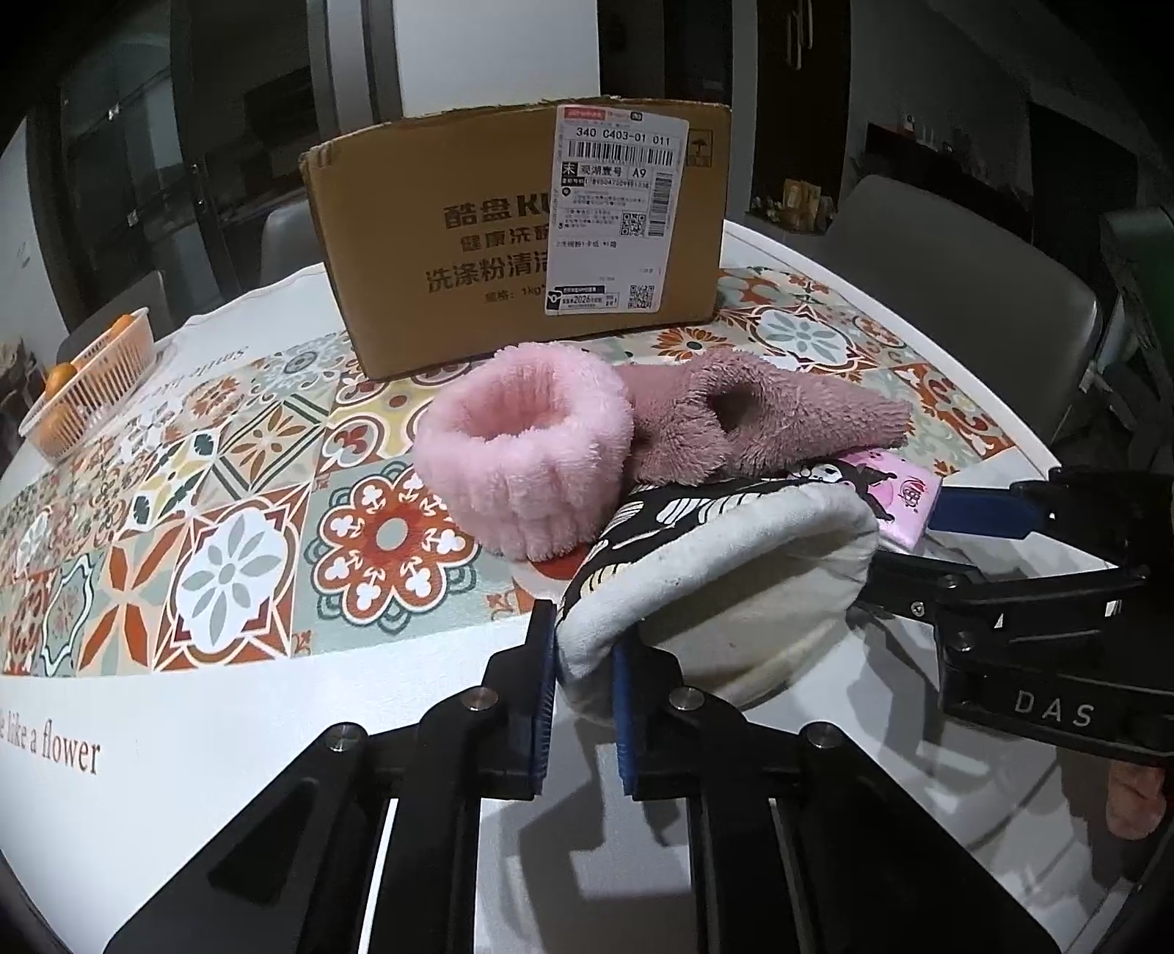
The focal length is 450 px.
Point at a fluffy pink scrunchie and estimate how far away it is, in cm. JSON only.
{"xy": [523, 445], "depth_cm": 12.8}
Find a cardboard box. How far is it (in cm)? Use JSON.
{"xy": [425, 210], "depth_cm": 18.2}
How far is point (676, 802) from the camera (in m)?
0.104
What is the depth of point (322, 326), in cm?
33.1
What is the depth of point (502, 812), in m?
0.103
